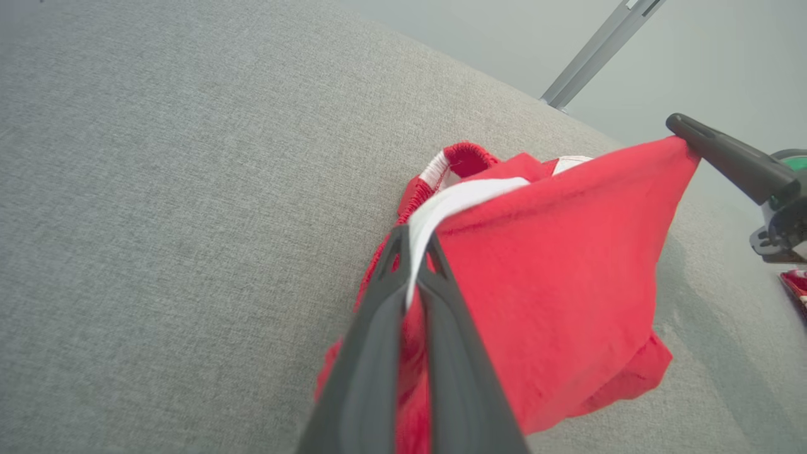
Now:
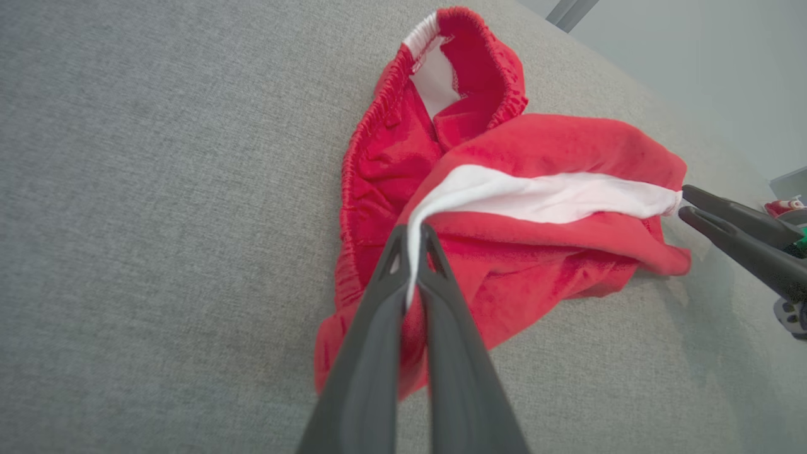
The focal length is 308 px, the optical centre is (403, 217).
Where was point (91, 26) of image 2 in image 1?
[140, 166]
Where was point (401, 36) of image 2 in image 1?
[418, 151]
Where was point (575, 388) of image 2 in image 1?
out of view
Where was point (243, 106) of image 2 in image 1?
[277, 237]
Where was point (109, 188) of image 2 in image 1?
[154, 333]
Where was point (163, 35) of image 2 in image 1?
[206, 172]
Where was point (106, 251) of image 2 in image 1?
[150, 399]
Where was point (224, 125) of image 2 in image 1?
[259, 259]
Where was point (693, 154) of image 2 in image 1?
[702, 231]
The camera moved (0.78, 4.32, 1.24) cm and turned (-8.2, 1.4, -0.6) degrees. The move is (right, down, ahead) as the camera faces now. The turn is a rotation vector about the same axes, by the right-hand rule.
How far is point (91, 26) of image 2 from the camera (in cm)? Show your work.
Match in image 1: (140, 166)
Lens distortion: too large to triangulate
Estimated depth ≈ 14.2 cm
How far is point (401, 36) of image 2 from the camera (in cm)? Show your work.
Match in image 1: (418, 151)
Lens distortion: small
With the camera's turn undone = (418, 151) rotated by (8.2, -1.4, 0.6) degrees = (412, 103)
Shift in y = 103 - 36 = 67 px
Pixels from centre = 103 - 217 = -114 px
Depth = (focal length · move down - pixels from centre · move ahead) / shift = (308 · 4.32 - (-114) · 1.24) / 67 = (1330.56 - (-141.36)) / 67 = 1471.92 / 67 = 22.0 cm
